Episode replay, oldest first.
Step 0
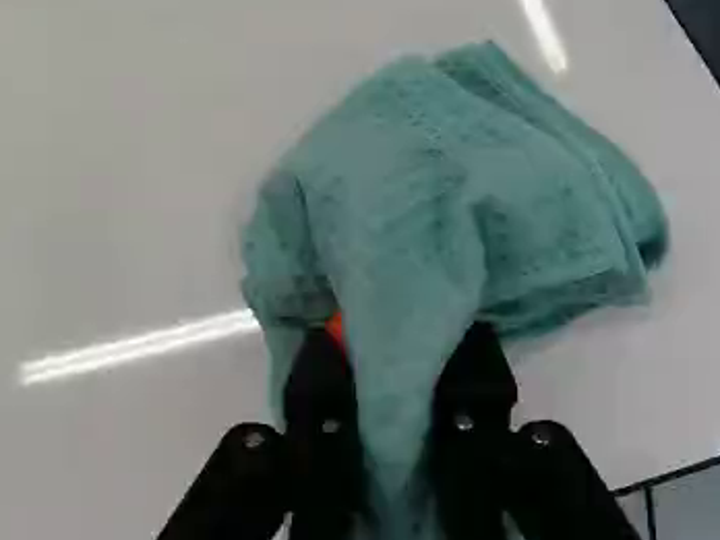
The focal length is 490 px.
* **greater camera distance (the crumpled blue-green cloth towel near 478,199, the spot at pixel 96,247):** the spot at pixel 96,247
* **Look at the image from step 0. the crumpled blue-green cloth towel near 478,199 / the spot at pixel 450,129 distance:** 3.3cm
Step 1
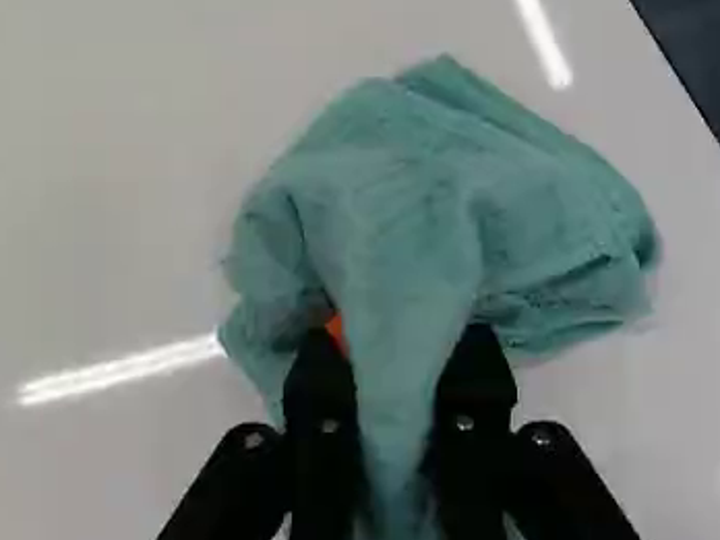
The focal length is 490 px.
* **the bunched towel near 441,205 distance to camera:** 14.1cm
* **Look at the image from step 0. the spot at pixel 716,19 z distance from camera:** 107.4cm
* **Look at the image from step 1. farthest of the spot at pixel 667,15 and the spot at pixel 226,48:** the spot at pixel 667,15
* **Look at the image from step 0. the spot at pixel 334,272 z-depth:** 14.0cm
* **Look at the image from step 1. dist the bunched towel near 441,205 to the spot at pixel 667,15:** 134.7cm
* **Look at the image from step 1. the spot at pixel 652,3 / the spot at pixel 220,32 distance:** 128.4cm
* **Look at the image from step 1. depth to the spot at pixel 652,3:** 112.0cm
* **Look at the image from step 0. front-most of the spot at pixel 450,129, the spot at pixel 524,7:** the spot at pixel 450,129
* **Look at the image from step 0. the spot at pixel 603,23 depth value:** 24.1cm
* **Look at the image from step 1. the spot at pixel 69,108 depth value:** 26.5cm
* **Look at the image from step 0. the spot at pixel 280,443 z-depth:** 13.2cm
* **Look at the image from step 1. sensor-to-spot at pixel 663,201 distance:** 21.3cm
